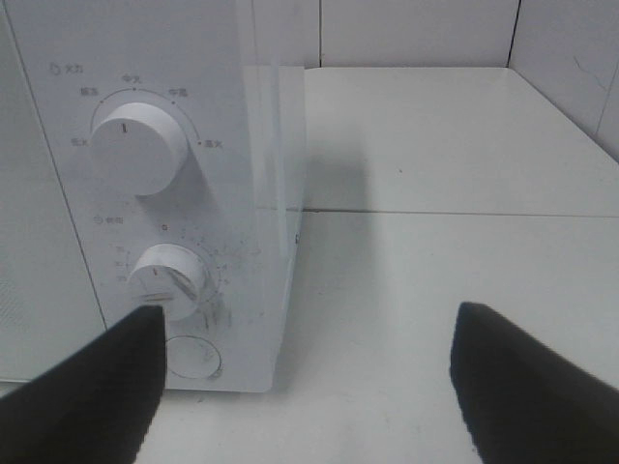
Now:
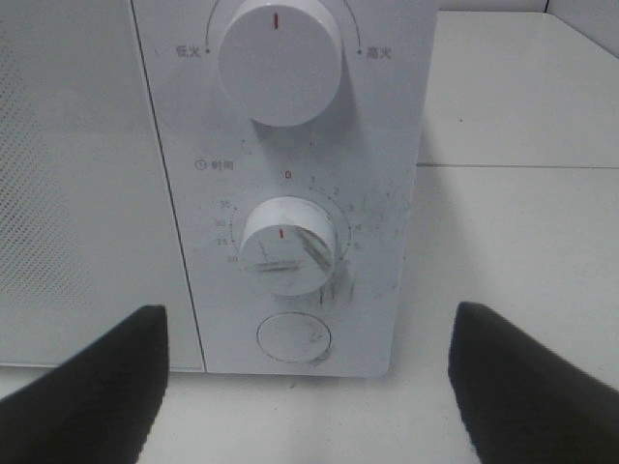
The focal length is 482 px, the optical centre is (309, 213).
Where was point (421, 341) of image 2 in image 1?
[317, 364]
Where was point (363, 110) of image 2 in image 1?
[210, 182]
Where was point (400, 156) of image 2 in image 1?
[244, 214]
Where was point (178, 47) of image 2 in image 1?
[72, 139]
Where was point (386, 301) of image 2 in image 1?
[258, 326]
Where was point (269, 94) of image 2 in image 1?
[129, 173]
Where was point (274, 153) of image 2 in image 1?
[151, 211]
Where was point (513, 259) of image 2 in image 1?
[415, 294]
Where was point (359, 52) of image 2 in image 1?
[199, 143]
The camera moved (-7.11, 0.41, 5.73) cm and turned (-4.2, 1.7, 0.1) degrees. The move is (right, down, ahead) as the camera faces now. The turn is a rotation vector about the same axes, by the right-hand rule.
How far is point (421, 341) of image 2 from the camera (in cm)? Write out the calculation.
Match in image 1: (317, 364)
Lens distortion: small
With the camera's turn undone = (317, 364) rotated by (4.2, -1.7, -0.1) degrees = (303, 326)
Shift in x = 303 − 421 = -118 px
Pixels from centre = 303 − 309 = -6 px
Depth = (focal length × move right − pixels from centre × move ahead) / shift = (482 × (-7.11) − (-6) × 5.73) / (-118) = (-3427.02 − (-34.38)) / (-118) = -3392.64 / (-118) = 28.8 cm
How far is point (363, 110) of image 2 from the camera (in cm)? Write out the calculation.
Match in image 1: (210, 182)
Lens distortion: small
With the camera's turn undone = (210, 182) rotated by (4.2, -1.7, -0.1) degrees = (194, 146)
Shift in x = 194 − 363 = -169 px
Pixels from centre = 194 − 309 = -115 px
Depth = (focal length × move right − pixels from centre × move ahead) / shift = (482 × (-7.11) − (-115) × 5.73) / (-169) = (-3427.02 − (-658.95)) / (-169) = -2768.07 / (-169) = 16.4 cm
